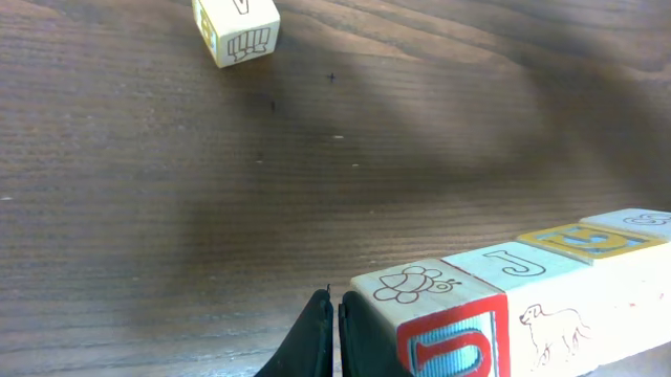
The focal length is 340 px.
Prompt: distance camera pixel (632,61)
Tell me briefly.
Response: Roughly 27.8 cm.

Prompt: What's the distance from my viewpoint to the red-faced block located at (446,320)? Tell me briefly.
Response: Maybe 7.8 cm.

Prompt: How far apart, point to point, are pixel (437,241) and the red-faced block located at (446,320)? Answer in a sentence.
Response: It's about 11.6 cm.

